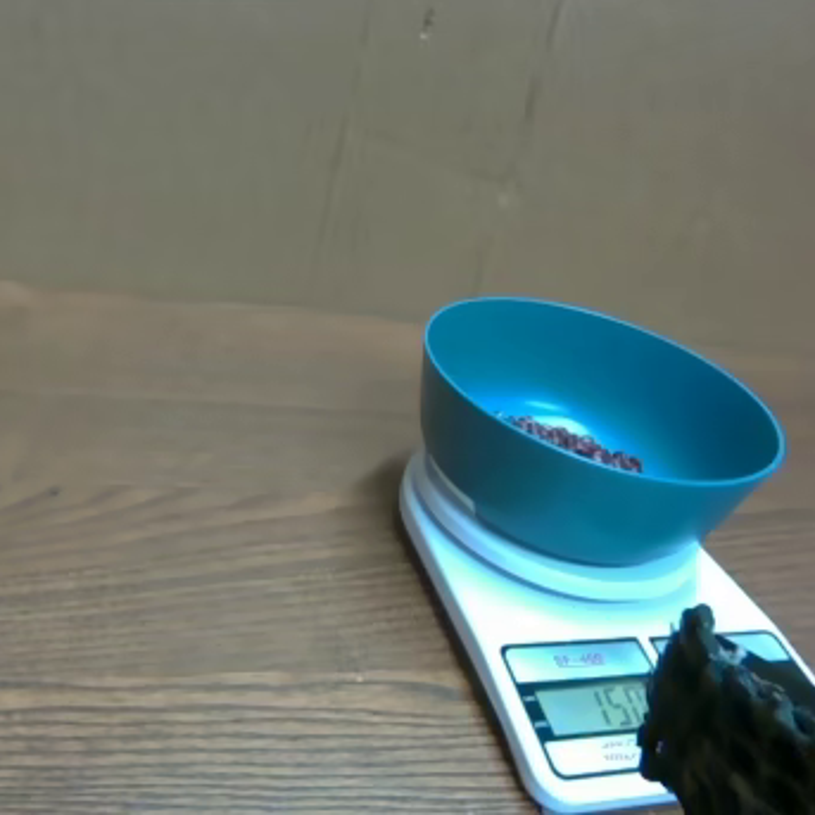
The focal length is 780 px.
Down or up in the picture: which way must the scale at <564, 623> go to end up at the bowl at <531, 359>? up
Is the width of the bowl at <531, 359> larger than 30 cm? no
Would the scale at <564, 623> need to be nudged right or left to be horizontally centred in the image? left
